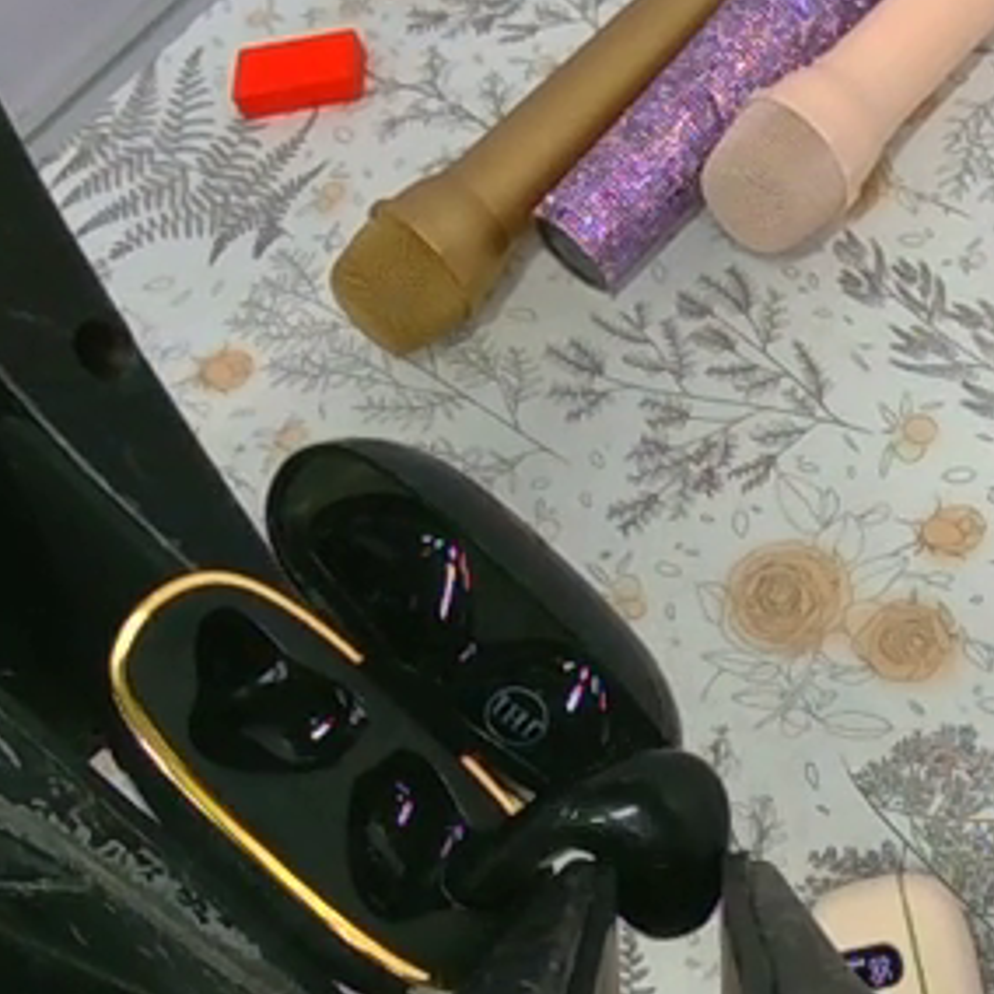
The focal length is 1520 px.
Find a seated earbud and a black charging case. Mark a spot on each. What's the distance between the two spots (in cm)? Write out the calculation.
Seated earbud: pixel (274, 719), depth ≈ 15.5 cm
Black charging case: pixel (470, 642), depth ≈ 15.8 cm
Offset in the image plane ≈ 2.1 cm
Depth offset = 15.8 - 15.5 = 0.3 cm
Distance = √(offset in the image plane² + depth offset²) = √(2.1² + 0.3²) = 2.1 cm
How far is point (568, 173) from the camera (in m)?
0.521
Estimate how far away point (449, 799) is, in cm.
15.8
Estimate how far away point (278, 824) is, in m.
0.150
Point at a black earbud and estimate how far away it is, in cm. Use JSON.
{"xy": [645, 817], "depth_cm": 14.8}
